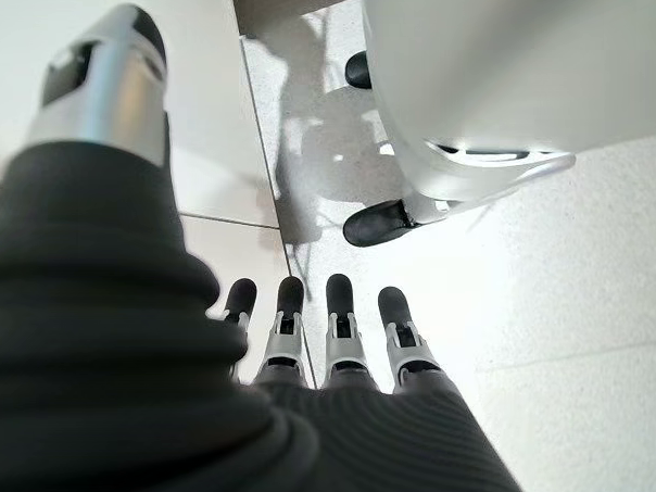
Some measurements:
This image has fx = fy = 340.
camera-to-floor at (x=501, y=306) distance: 56.8 cm
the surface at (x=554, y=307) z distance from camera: 56.5 cm
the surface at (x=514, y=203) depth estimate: 56.8 cm
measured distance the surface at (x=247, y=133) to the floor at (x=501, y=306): 47.6 cm
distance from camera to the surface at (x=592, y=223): 56.2 cm
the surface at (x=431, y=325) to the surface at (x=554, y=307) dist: 17.9 cm
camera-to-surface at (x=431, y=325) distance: 57.4 cm
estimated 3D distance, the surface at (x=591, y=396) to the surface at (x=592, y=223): 25.5 cm
